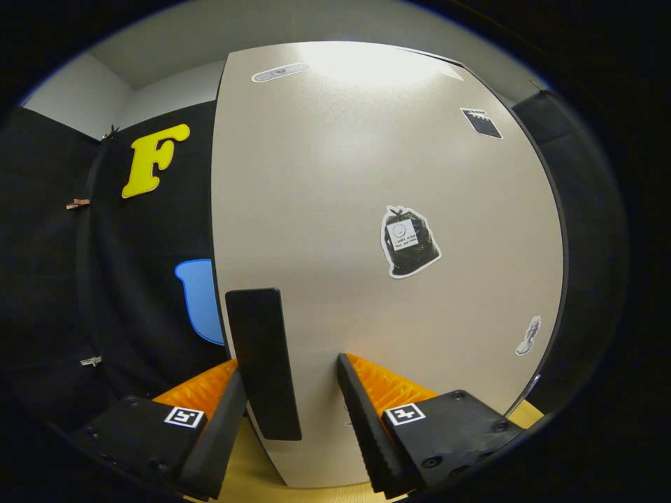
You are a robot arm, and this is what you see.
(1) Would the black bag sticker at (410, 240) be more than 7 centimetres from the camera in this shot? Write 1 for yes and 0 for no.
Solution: 1
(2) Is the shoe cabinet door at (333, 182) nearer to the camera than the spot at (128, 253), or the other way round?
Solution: The shoe cabinet door at (333, 182) is in front.
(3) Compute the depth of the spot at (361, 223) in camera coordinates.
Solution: Close to 15.0 centimetres.
